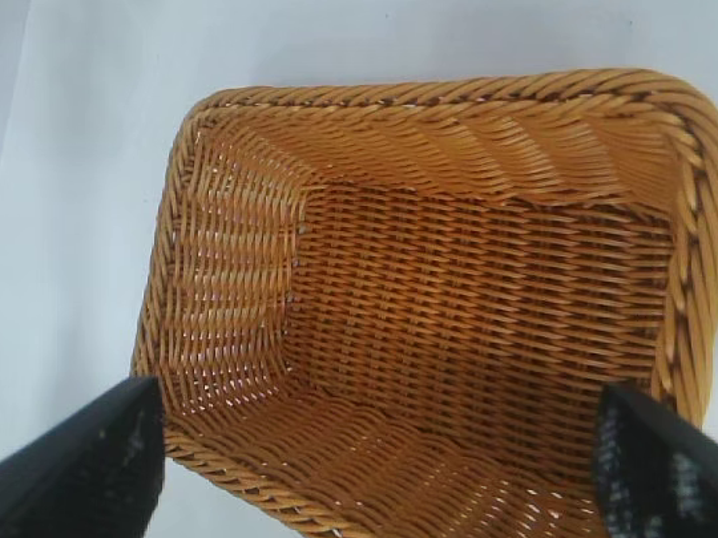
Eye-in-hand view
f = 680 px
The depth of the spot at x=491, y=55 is 35 centimeters.
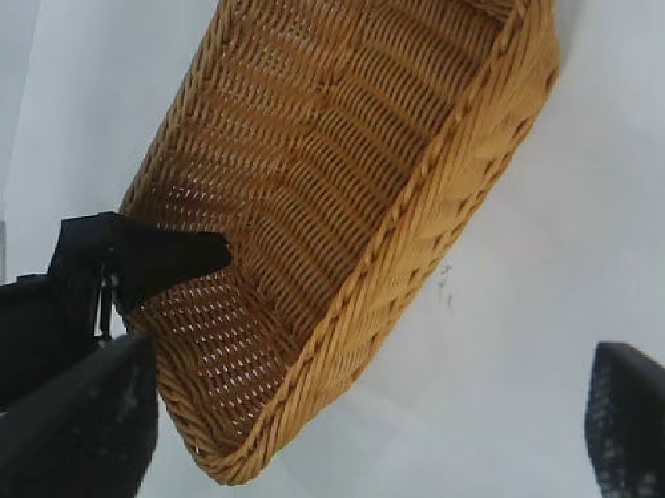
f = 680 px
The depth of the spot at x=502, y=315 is 34 centimeters.
